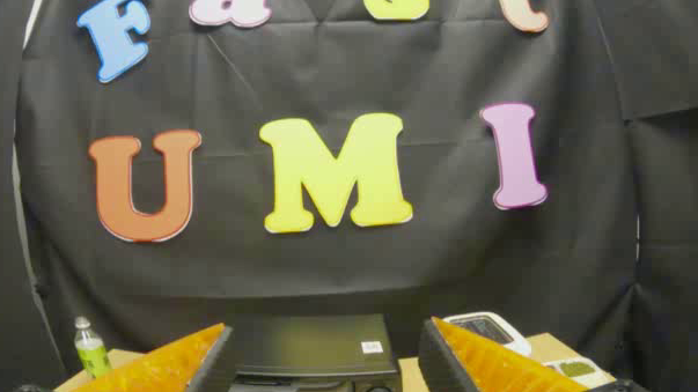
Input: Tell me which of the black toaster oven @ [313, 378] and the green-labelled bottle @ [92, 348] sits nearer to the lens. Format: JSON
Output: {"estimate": "black toaster oven"}
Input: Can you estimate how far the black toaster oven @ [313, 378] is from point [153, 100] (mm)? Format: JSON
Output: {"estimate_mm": 850}
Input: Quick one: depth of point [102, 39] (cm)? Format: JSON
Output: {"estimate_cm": 86.0}
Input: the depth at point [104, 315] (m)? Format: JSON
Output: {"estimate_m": 0.795}
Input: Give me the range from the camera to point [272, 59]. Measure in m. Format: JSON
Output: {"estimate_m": 0.914}
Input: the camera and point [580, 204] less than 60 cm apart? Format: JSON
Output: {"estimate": false}
